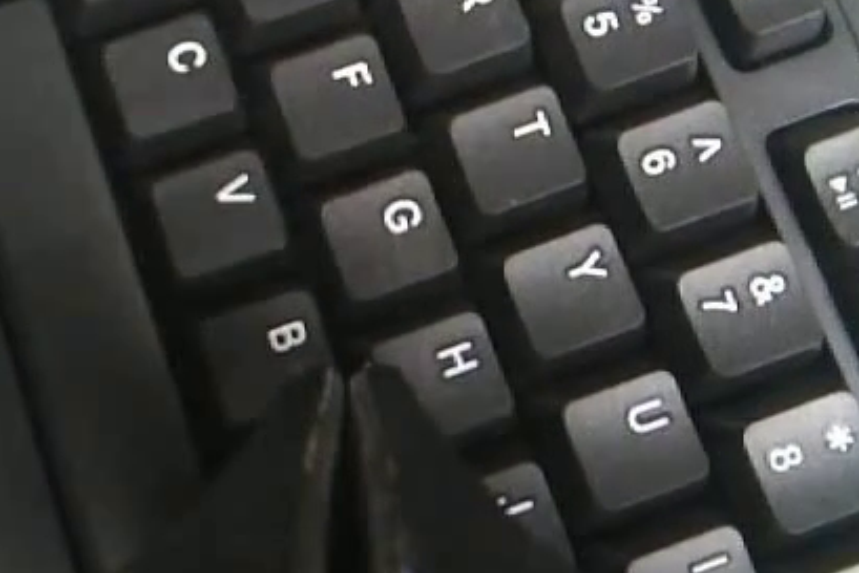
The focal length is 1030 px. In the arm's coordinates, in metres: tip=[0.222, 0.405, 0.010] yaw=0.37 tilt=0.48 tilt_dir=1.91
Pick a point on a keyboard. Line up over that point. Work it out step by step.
Keyboard: at (513, 76)
Spot straight below the gripper: (344, 493)
Error right in the image ≈ 0.021 m
Error up in the image ≈ 0.052 m
Image right, in the arm's axes = (cos(yaw), sin(yaw)) = (cos(0.37), sin(0.37)) = (0.932, 0.362)
Image up, in the arm's axes = (-sin(yaw), cos(yaw)) = (-0.362, 0.932)
Move = error right × image right + error up × image up = 0.021 × (0.932, 0.362) + 0.052 × (-0.362, 0.932) = (0.001, 0.056) m
New position = tip + move = (0.222, 0.405) + (0.001, 0.056) = (0.223, 0.461) m
Length of the move = √(0.001² + 0.056²) = 0.056 m
Lined up already (within 0.02 m)? 0.056 ≥ 0.02, so no
